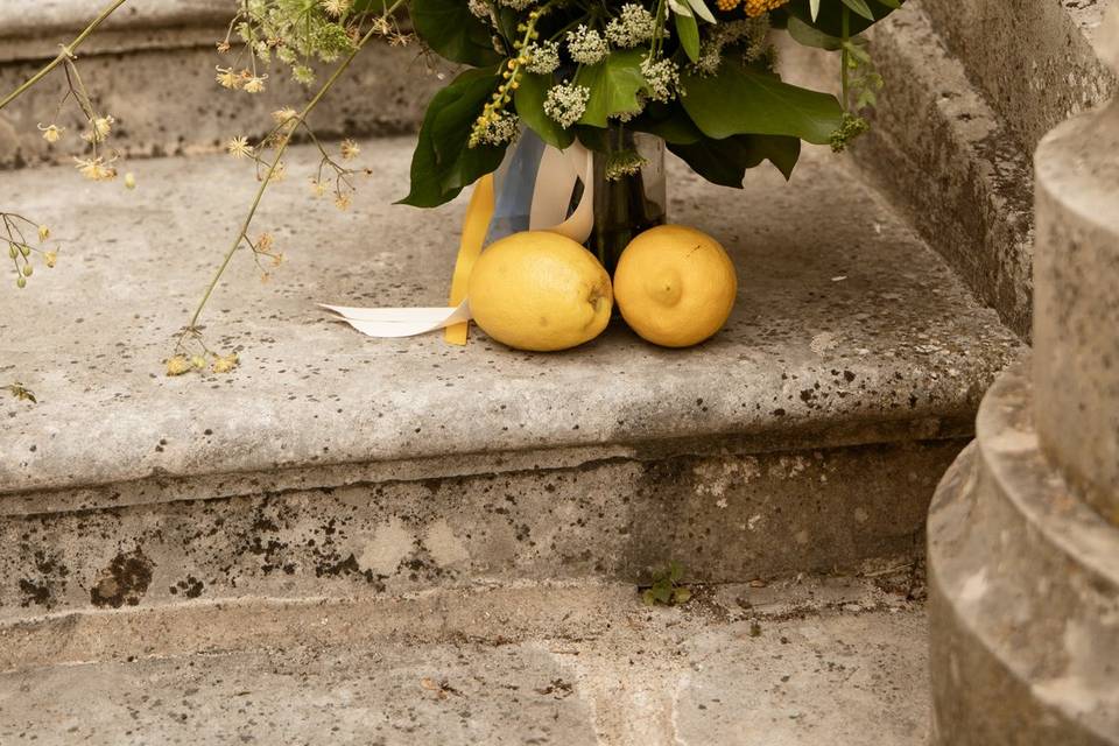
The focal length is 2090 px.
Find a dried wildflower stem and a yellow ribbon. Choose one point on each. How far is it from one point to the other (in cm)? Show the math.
Dried wildflower stem: at (276, 163), depth ≈ 121.9 cm
Yellow ribbon: at (470, 251), depth ≈ 129.3 cm
Offset in the image plane ≈ 11.9 cm
Depth offset = 129.3 - 121.9 = 7.4 cm
Total distance = √(offset in the image plane² + depth offset²) = √(11.9² + 7.4²) = 14.0 cm
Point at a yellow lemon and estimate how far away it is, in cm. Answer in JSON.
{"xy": [540, 291], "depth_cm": 118.0}
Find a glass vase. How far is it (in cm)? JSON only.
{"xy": [626, 191], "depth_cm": 123.6}
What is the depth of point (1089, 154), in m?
0.918
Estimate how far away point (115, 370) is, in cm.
122.5
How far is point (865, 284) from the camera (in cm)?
130.0
